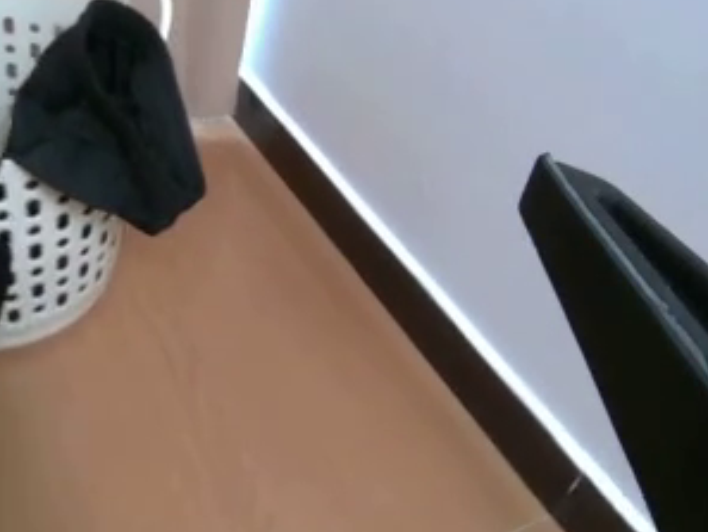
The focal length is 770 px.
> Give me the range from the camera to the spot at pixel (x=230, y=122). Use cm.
135.9
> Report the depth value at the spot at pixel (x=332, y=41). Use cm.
108.7
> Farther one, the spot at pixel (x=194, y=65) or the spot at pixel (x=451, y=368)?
spot at pixel (x=194, y=65)
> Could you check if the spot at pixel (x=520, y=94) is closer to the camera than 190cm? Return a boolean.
True
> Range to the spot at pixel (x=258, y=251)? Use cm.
117.0
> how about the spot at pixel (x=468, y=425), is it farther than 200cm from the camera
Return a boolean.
False
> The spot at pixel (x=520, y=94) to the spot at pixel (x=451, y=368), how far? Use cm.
37.5
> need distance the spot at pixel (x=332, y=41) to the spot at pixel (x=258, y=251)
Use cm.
32.4
